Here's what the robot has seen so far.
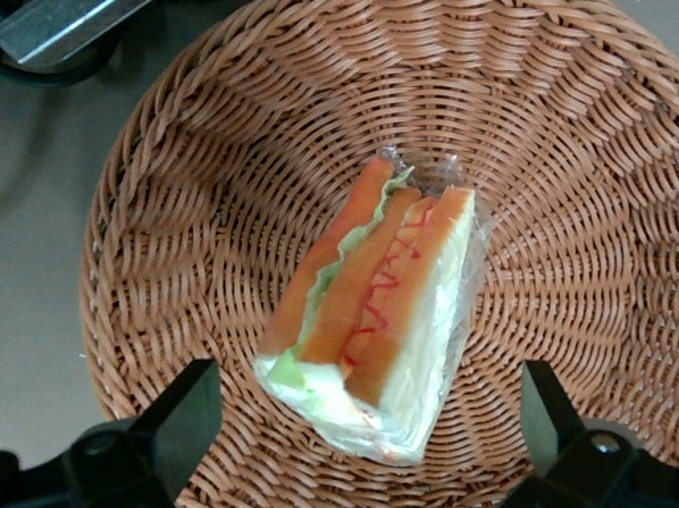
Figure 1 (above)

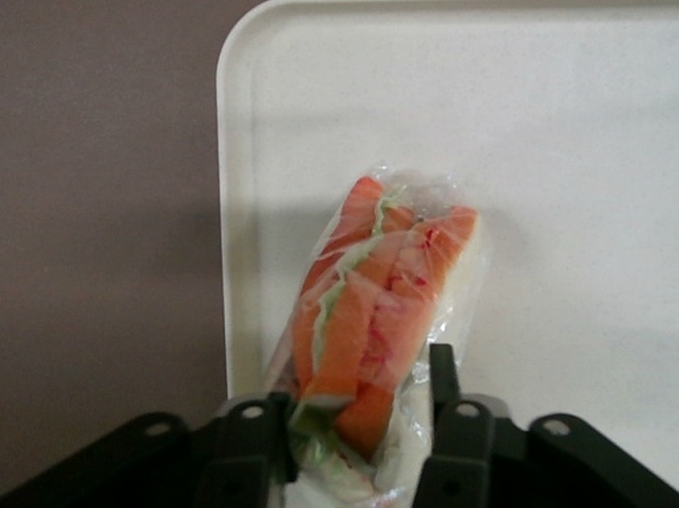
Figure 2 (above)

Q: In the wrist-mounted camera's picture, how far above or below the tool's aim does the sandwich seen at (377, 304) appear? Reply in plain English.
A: In the wrist view, the vertical jog that puts the tool tip in line with the sandwich seen at (377, 304) is 2.5 cm up.
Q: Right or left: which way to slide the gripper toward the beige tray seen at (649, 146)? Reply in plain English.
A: Aligning the TCP with the beige tray seen at (649, 146) requires a shift to the right.
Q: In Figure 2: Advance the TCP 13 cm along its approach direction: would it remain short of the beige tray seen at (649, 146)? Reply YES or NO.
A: NO.
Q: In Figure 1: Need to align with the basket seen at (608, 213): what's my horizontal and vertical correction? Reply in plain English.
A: The end effector points straight at the basket seen at (608, 213) after shifting 10.9 cm right and 3.3 cm up.
